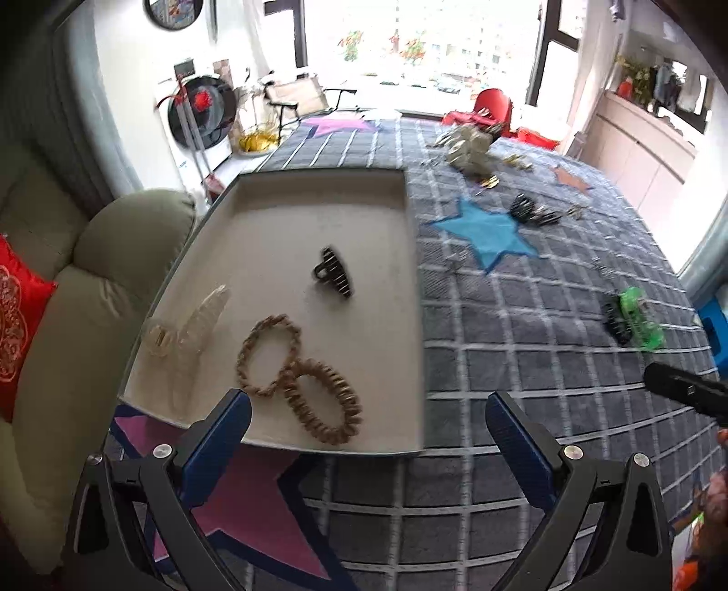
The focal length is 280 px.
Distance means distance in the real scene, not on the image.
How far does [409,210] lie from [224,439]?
0.252 metres

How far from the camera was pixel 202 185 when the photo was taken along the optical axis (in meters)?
1.146

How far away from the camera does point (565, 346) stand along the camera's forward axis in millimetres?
200

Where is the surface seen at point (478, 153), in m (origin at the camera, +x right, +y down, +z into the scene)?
(0.164, -0.231, 0.344)

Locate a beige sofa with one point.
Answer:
(91, 282)

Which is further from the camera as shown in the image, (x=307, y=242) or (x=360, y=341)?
(x=307, y=242)

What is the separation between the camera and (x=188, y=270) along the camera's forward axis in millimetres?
225

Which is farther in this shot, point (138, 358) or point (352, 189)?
point (352, 189)

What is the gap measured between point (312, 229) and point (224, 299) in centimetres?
11.4

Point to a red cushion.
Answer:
(14,309)

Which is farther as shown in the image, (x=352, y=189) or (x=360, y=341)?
(x=352, y=189)

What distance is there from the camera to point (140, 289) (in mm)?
378

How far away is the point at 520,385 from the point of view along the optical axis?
0.599 ft

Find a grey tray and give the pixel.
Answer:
(412, 255)

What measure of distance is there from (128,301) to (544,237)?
64.1cm

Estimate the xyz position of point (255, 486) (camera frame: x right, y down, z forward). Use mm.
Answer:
(-71, 111, 143)

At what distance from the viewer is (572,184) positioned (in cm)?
39.6

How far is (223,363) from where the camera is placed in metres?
0.189

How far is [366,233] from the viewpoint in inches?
10.64

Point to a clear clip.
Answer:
(200,318)

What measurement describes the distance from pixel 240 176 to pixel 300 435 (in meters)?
0.310
